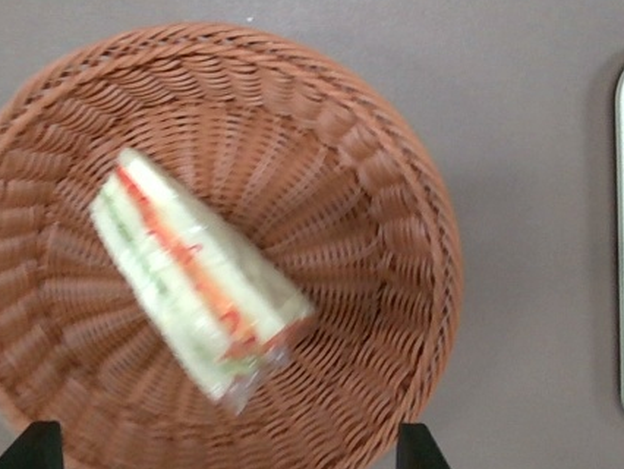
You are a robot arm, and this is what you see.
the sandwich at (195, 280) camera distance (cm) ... 27.1
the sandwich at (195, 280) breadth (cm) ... 6.1
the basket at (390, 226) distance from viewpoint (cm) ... 34.0
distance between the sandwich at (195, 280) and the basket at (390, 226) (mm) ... 130
